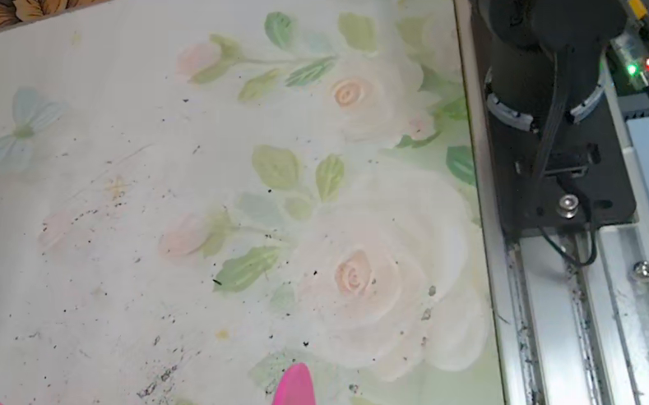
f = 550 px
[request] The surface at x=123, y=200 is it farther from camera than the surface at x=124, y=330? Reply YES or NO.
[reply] YES
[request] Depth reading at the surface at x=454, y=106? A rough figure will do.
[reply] From the viewpoint of this photo, the surface at x=454, y=106 is 0.42 m away.
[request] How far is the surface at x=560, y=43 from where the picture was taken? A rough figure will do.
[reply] From the lens, the surface at x=560, y=43 is about 0.30 m away.
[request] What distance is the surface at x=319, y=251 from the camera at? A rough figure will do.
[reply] The z-distance from the camera to the surface at x=319, y=251 is 0.38 m.
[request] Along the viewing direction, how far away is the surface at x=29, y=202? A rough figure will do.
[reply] The surface at x=29, y=202 has a depth from the camera of 0.48 m.
